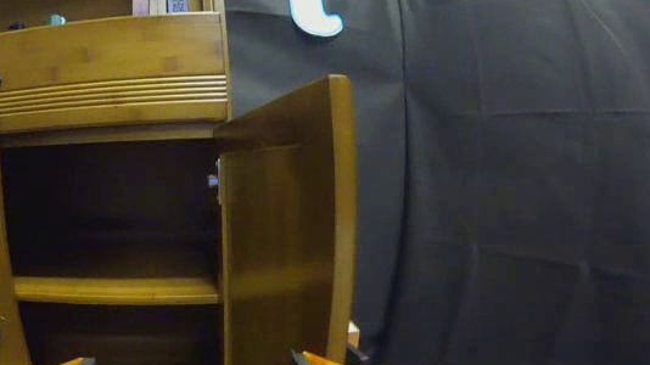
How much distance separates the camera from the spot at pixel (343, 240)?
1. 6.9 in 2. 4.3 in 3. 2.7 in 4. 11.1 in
1
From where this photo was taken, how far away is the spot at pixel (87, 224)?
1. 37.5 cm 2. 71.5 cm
2
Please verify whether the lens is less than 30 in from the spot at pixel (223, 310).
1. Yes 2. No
1
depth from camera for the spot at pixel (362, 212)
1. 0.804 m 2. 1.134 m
2
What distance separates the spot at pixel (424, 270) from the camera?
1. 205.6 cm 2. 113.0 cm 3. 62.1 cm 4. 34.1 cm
2
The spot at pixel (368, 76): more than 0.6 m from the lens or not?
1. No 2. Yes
2
